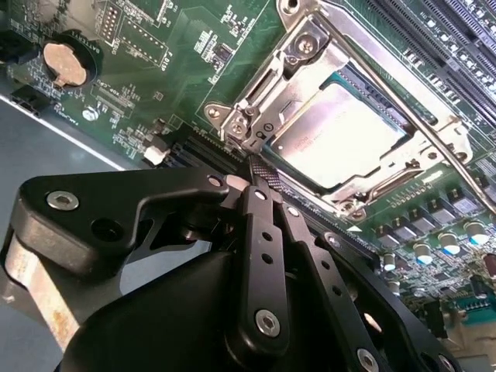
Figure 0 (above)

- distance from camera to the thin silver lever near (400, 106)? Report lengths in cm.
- ~11.6 centimeters
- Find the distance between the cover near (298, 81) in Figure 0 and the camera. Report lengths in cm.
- ~11.6 centimeters
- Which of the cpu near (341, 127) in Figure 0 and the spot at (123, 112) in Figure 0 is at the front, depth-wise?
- the cpu near (341, 127) in Figure 0
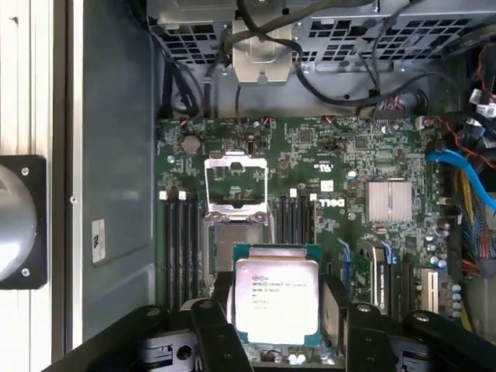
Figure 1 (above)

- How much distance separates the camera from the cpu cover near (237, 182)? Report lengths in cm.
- ~33.0 centimeters
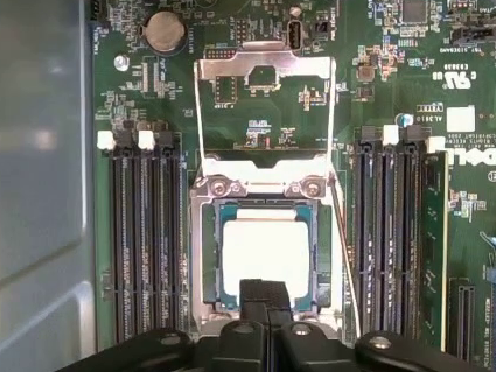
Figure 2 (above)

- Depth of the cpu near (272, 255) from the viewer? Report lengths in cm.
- ~22.9 centimeters
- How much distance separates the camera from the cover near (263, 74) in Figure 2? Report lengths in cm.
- ~22.8 centimeters
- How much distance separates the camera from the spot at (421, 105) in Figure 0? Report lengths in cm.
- ~11.7 centimeters
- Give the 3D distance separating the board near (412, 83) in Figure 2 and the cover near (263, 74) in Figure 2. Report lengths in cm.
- ~7.3 centimeters
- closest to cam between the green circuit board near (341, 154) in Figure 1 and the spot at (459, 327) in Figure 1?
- the spot at (459, 327) in Figure 1
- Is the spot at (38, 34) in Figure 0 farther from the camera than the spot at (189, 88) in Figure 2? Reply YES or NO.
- NO
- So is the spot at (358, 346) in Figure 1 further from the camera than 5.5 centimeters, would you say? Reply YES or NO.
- YES
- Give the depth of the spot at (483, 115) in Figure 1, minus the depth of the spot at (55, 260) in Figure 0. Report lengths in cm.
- 20.4 centimeters
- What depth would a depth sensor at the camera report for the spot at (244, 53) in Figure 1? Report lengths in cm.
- ~24.9 centimeters
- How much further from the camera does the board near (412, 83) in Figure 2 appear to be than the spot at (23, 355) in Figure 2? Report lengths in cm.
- ~4.2 centimeters
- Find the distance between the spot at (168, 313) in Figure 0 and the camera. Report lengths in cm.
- ~6.3 centimeters
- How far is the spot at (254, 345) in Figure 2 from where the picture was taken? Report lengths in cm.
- ~10.9 centimeters
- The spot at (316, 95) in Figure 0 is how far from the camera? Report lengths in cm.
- ~11.8 centimeters
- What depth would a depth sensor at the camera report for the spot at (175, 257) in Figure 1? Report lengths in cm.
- ~32.8 centimeters
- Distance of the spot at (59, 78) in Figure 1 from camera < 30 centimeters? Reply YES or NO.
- YES
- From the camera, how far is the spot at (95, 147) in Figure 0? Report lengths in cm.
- ~17.1 centimeters
